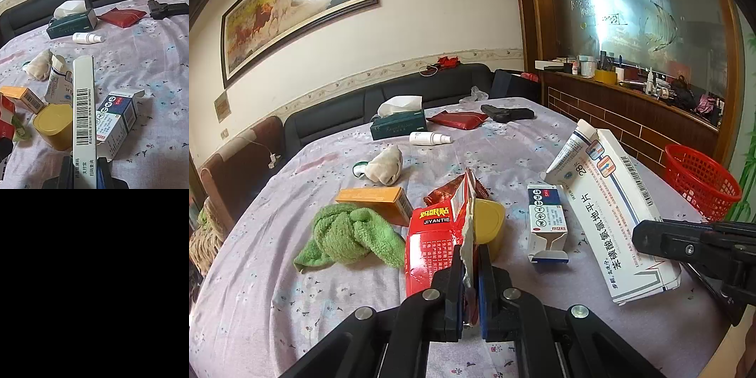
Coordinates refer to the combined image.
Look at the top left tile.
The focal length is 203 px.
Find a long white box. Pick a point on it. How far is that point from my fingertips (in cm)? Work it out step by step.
Where the fingertips would meet: pixel (83, 165), depth ≈ 12.9 cm
Long white box: pixel (84, 120), depth ≈ 12.2 cm
Ahead = object depth - fingertip depth = 12.2 - 12.9 = -0.7 cm
Right of the fingertips ≈ 0.1 cm
Down from the fingertips ≈ -3.0 cm
Total distance = sqrt(ahead^2 + right^2 + down^2) = sqrt((-0.7)^2 + 0.1^2 + (-3.0)^2) = 3.1 cm
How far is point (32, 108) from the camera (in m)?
0.338
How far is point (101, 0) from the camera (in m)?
1.418
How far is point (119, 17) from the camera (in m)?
0.529
